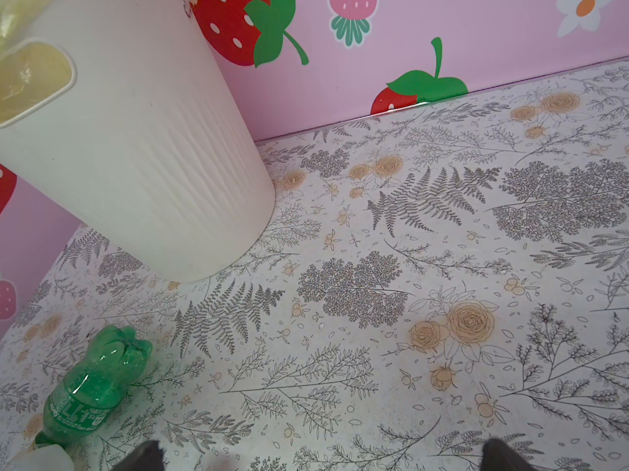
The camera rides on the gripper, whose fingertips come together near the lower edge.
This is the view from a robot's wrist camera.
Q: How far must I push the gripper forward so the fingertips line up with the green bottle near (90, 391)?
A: 195mm
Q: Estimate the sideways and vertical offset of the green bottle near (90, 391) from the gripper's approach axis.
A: left 241mm, then down 170mm
